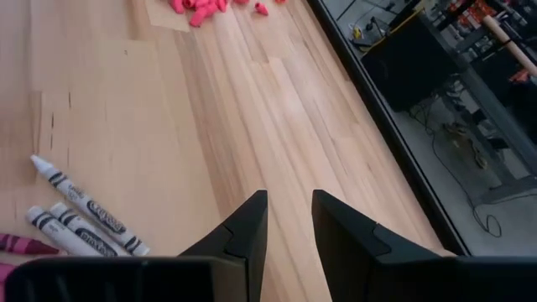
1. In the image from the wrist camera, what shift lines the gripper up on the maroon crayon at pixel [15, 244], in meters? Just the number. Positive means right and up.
(-0.142, -0.039)
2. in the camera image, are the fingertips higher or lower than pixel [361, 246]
higher
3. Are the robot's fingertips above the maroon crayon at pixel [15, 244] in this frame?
yes
